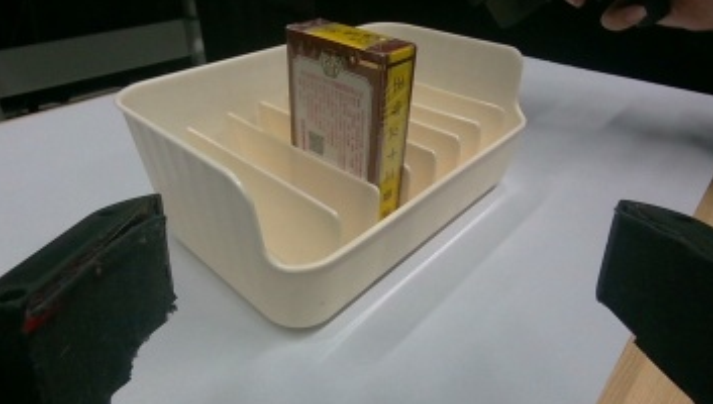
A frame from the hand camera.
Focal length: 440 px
- pixel column 130, row 25/pixel column 602, row 104 farther from lens: Pixel column 130, row 25
- viewer distance to pixel column 51, row 168: 13.2 inches
- depth to pixel column 184, row 164: 7.3 inches
- distance camera to pixel column 633, row 174: 13.6 inches
- pixel column 400, row 142 or pixel column 677, row 130 farther away: Pixel column 677, row 130
